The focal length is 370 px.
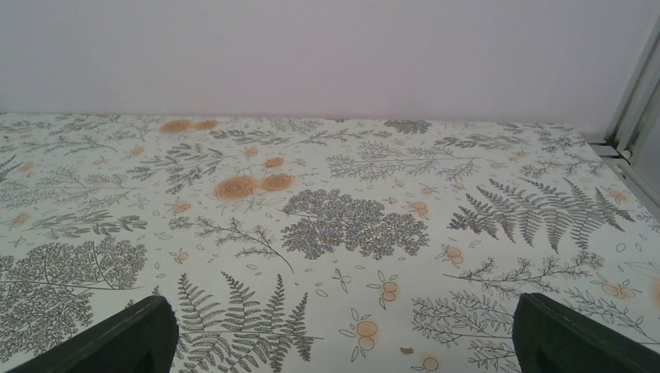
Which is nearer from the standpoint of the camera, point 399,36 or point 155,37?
point 399,36

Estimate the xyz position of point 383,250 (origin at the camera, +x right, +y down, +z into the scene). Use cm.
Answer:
(4.2, 5.0, 28.3)

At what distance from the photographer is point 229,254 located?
0.288m

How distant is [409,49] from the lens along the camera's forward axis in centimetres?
42.2

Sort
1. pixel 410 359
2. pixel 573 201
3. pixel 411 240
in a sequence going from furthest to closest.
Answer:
pixel 573 201 → pixel 411 240 → pixel 410 359

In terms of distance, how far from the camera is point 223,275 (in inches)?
10.63

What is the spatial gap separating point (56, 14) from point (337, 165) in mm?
394

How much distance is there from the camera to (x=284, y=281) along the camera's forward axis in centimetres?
26.4

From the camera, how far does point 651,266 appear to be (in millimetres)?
255

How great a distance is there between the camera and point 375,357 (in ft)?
0.698

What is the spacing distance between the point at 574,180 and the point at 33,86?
686 millimetres

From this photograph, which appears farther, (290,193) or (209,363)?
(290,193)

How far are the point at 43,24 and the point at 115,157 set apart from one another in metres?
0.203

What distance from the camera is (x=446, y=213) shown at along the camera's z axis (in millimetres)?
315

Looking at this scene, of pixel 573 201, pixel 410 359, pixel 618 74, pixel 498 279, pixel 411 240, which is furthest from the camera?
pixel 618 74

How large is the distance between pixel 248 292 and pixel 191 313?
3.9cm

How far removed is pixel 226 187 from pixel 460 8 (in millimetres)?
313

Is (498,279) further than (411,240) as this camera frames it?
No

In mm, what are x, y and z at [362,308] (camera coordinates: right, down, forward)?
(22, 81, 241)

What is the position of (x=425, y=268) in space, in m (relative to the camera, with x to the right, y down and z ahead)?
(0.070, 0.060, 0.266)

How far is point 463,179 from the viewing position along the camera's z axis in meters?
0.355

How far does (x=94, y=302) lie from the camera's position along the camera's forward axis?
0.842ft

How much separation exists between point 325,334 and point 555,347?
168 millimetres
